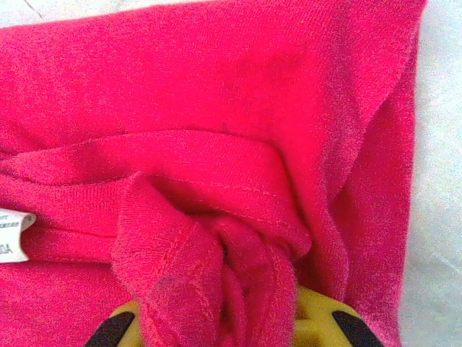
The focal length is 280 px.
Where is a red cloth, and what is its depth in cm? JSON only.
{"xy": [199, 151], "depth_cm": 8.3}
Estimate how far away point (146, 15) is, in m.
0.086
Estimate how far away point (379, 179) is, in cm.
8.0
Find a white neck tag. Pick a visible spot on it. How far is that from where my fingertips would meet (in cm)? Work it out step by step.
Where the fingertips would meet: at (232, 281), depth ≈ 9.3 cm
White neck tag: at (15, 222), depth ≈ 9.2 cm
Ahead = object depth − fingertip depth = 9.2 − 9.3 = -0.1 cm
Right of the fingertips ≈ -7.1 cm
Down from the fingertips ≈ -1.9 cm
Distance = √(ahead² + right² + down²) = √((-0.1)² + (-7.1)² + (-1.9)²) = 7.4 cm
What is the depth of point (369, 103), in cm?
7.5
